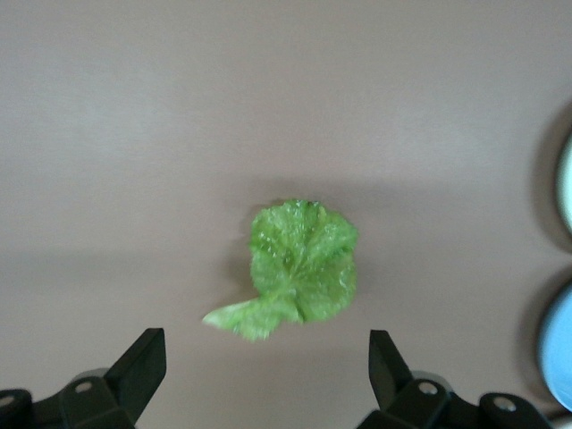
How far ahead along the tool axis is the lettuce at (304, 269) from the TCP?
A. 17.5cm
B. 8.5cm
C. 36.0cm
D. 4.1cm

A

Work out how far left or right the lettuce at (304, 269) is from the claw.
A. left by 2.5cm
B. right by 2.5cm

B

